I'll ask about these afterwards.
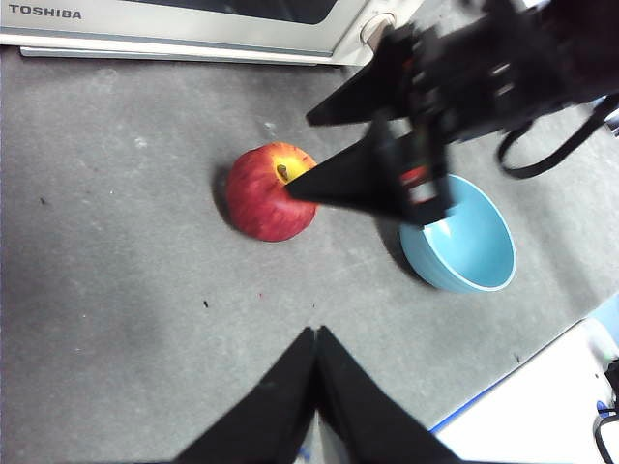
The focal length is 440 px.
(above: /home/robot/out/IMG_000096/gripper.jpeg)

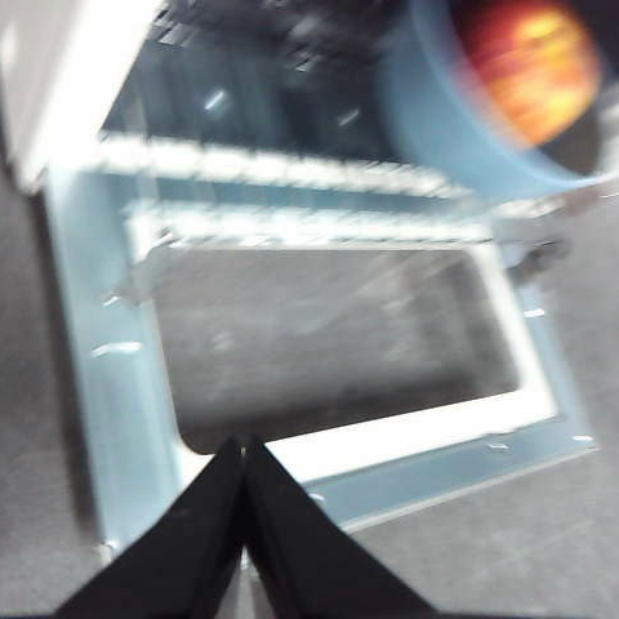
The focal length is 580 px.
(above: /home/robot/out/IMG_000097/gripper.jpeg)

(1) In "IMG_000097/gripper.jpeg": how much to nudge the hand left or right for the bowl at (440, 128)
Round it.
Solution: right by 9 centimeters
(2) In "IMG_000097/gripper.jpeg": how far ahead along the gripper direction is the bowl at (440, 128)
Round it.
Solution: 18 centimeters
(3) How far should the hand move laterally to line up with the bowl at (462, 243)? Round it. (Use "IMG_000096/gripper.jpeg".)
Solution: right by 15 centimeters
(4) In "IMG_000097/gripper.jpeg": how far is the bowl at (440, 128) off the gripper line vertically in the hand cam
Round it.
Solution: up by 5 centimeters
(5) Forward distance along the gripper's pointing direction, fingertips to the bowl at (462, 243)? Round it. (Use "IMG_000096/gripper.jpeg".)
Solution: 33 centimeters
